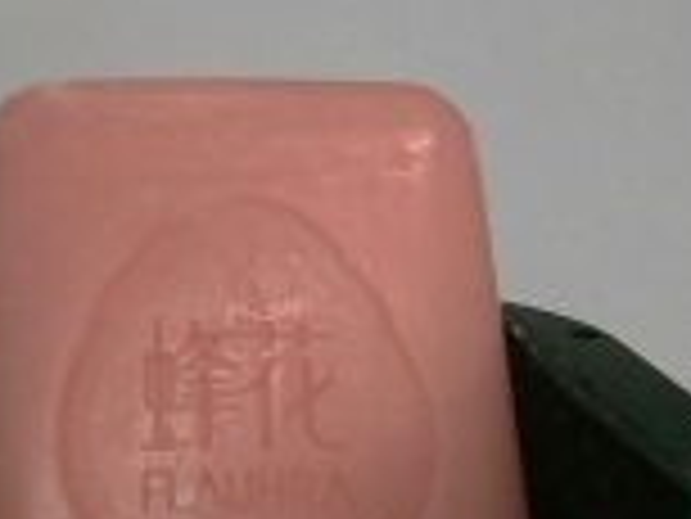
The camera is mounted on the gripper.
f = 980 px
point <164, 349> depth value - 3.0 inches.
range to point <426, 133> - 3.6 inches.
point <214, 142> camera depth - 3.3 inches.
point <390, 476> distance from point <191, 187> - 1.1 inches.
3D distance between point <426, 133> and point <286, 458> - 1.3 inches.
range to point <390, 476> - 3.1 inches.
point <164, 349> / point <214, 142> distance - 0.8 inches.
